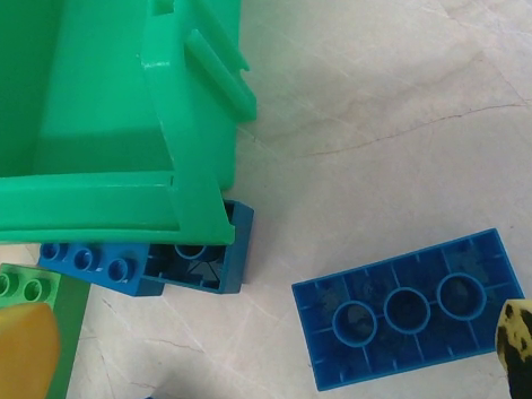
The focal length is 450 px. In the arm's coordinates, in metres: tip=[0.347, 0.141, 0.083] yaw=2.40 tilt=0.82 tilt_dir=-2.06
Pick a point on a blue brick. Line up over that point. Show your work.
Blue brick: at (410, 309)
Going straight down, the gripper lands at: (317, 319)
Error right in the image ≈ 0.028 m
Error up in the image ≈ 0.002 m
Image right, in the arm's axes = (cos(yaw), sin(yaw)) = (cos(2.40), sin(2.40)) = (-0.737, 0.675)
Image up, in the arm's axes = (-sin(yaw), cos(yaw)) = (-0.675, -0.737)
Move = error right × image right + error up × image up = 0.028 × (-0.737, 0.675) + 0.002 × (-0.675, -0.737) = (-0.022, 0.017) m
New position = tip + move = (0.347, 0.141) + (-0.022, 0.017) = (0.325, 0.158) m
Distance to move = √((-0.022)² + 0.017²) = 0.028 m
Lined up before moving (within 0.02 m)? 0.028 ≥ 0.02, so no
